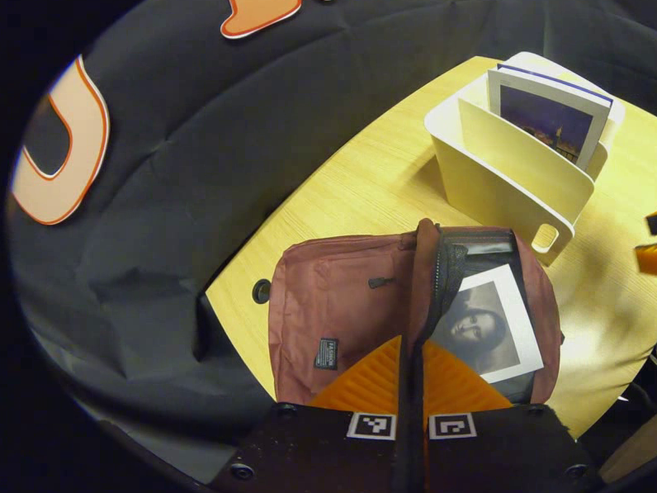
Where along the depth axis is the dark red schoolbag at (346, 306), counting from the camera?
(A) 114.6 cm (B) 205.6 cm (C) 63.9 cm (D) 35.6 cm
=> D
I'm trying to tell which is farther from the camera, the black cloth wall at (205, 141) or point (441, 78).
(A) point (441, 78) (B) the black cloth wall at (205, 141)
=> A
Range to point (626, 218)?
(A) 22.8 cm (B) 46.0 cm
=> A
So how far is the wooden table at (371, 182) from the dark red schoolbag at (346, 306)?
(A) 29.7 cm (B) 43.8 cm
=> A
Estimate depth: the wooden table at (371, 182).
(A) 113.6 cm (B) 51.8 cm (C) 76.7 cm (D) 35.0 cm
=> B
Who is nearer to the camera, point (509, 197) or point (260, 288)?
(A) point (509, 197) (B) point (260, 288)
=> A
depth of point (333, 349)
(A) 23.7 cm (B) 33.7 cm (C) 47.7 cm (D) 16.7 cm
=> B
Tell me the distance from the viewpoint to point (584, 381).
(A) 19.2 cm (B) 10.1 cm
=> A
